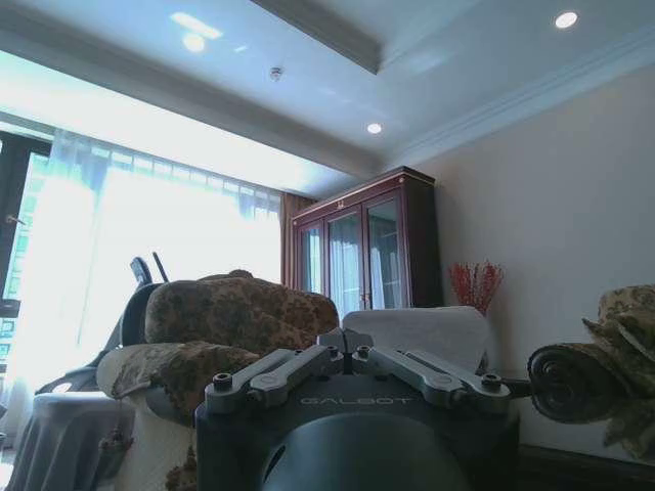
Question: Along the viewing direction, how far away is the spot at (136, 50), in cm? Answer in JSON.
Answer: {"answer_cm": 244.6}

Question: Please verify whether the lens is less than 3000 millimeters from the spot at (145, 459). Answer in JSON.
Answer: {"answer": true}

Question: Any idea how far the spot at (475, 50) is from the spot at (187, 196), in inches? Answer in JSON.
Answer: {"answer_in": 101.3}

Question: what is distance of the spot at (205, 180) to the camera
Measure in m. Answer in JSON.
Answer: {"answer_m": 3.759}

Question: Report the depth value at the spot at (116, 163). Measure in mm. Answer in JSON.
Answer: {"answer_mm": 3300}

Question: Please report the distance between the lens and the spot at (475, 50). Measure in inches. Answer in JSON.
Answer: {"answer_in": 96.4}

